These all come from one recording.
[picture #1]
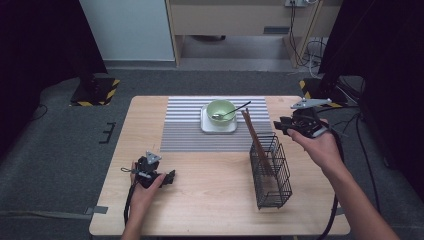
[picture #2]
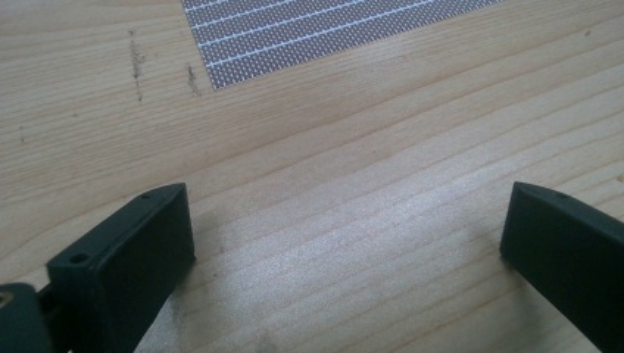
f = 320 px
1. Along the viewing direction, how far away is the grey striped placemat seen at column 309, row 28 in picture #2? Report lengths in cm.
Around 14.2 cm.
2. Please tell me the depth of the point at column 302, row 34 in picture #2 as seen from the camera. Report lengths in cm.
I'd estimate 14.0 cm.
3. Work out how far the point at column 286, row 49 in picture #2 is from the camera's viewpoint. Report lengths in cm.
The point at column 286, row 49 in picture #2 sits about 13.7 cm away.
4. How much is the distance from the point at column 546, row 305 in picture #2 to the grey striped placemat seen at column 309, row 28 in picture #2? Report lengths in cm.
approx 13.4 cm
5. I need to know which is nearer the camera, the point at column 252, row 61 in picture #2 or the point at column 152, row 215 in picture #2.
The point at column 152, row 215 in picture #2, it seems.
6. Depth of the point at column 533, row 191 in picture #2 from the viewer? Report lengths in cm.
Somewhere near 7.7 cm.
